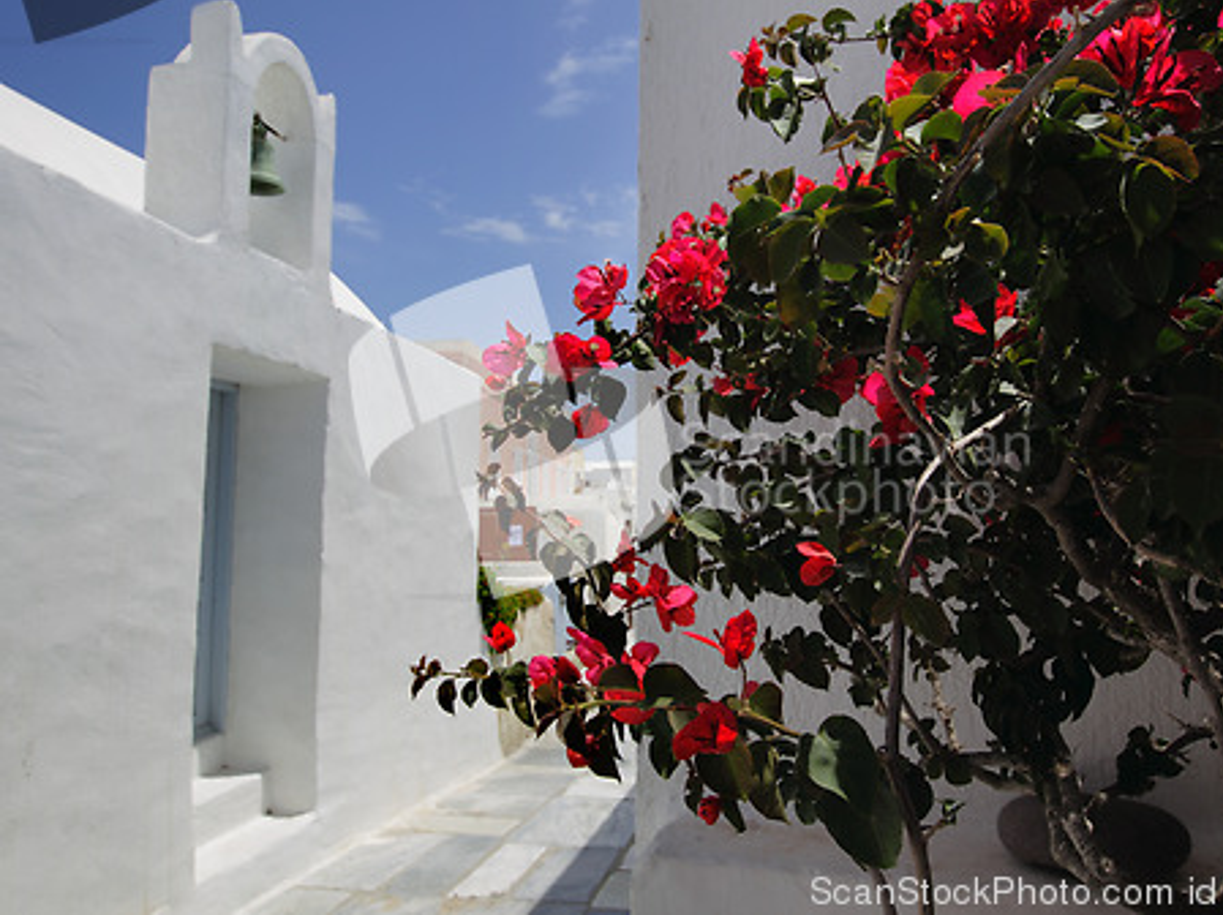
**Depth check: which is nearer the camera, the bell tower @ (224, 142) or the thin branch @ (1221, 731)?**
The thin branch

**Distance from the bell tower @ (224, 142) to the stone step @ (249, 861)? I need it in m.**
2.977 m

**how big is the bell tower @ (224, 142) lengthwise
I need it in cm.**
127.0 cm

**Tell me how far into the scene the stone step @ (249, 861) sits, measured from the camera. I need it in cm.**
484.6 cm

